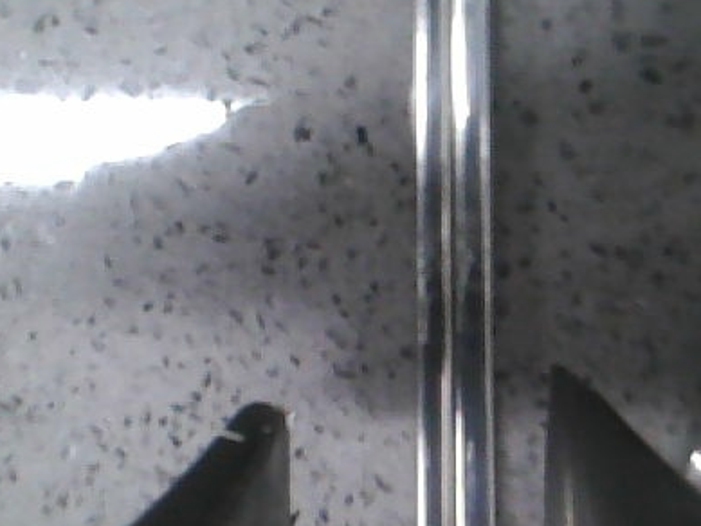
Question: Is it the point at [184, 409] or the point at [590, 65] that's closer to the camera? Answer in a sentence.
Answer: Between the point at [184, 409] and the point at [590, 65], the one more in the foreground is the point at [590, 65].

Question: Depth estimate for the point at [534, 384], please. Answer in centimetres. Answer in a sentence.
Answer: The depth of the point at [534, 384] is 15 cm.

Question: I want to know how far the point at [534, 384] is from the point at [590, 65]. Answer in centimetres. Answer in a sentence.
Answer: The point at [534, 384] and the point at [590, 65] are 5 cm apart.

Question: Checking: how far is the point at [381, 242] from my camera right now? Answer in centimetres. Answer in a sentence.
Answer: In camera coordinates, the point at [381, 242] has a depth of 14 cm.

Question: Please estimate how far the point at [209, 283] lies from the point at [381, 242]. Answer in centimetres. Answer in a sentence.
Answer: A string stretched from the point at [209, 283] to the point at [381, 242] would measure 3 cm.

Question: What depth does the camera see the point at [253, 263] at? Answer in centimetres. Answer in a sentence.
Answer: From where the picture was taken, the point at [253, 263] is about 14 cm away.

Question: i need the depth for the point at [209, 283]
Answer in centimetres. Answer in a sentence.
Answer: In this image, the depth of the point at [209, 283] is roughly 14 cm.

